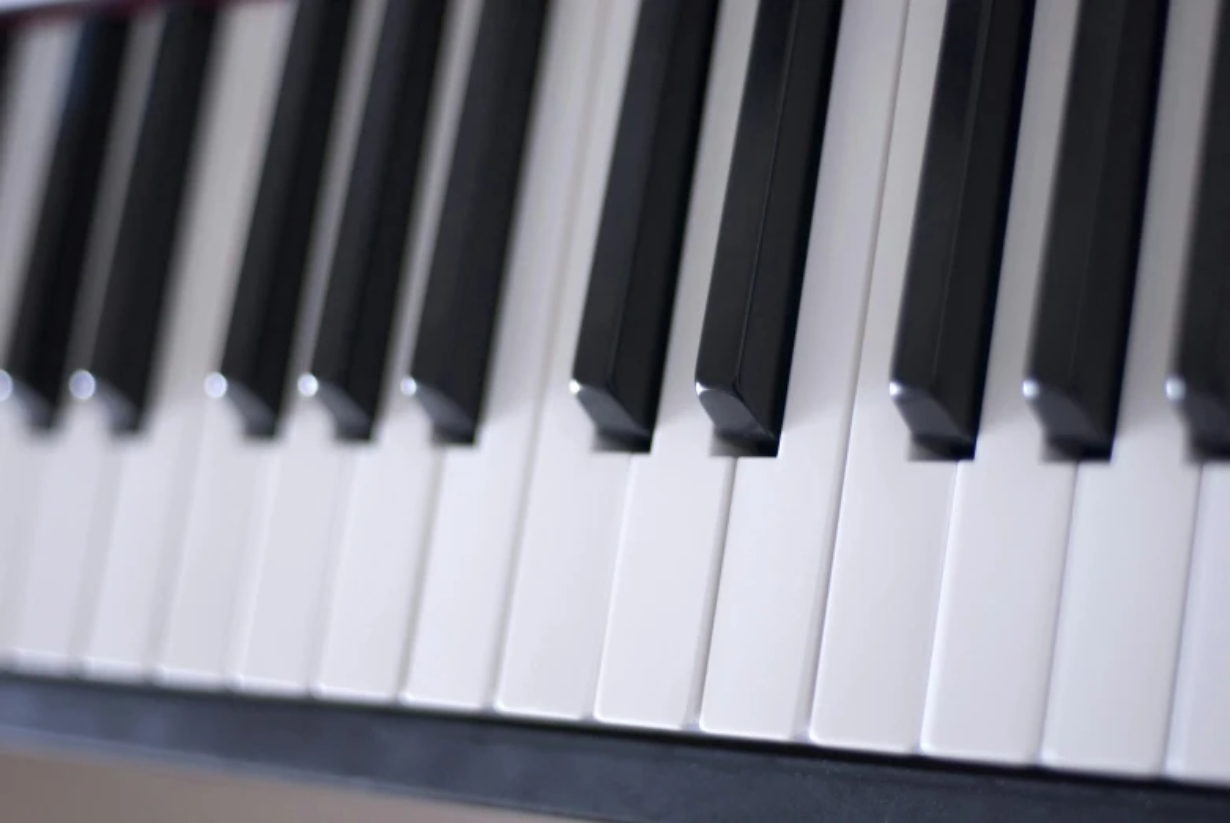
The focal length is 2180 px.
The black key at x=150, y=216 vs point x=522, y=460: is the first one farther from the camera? yep
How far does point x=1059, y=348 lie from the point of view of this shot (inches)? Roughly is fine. Looks like 12 inches.
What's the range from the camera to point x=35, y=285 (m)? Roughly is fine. Looks like 0.43 metres.
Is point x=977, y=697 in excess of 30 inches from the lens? nope
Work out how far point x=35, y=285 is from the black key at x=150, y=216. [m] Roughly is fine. It's about 0.03 metres.
